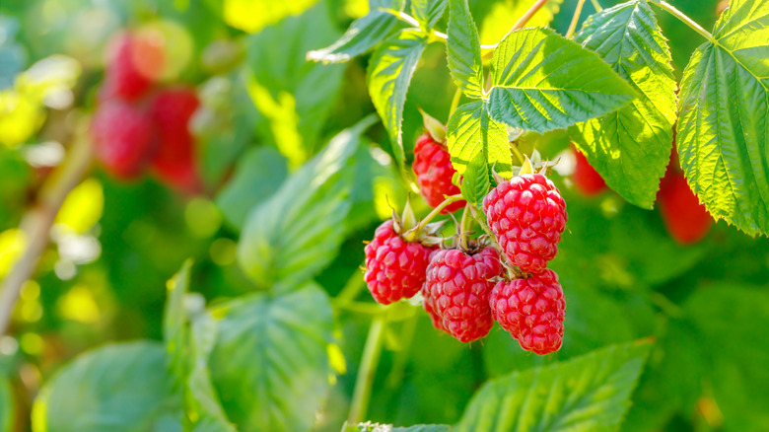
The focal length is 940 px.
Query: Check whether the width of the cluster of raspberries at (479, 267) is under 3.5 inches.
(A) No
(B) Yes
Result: B
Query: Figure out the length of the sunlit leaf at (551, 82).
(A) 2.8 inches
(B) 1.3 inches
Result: B
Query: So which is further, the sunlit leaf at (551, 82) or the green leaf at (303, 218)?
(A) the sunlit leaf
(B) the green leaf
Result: B
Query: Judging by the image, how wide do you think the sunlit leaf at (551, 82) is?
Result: 0.9 inches.
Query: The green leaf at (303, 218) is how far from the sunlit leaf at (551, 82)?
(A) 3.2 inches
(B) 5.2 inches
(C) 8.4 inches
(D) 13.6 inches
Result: B
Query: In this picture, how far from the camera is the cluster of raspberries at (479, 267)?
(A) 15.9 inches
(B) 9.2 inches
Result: B
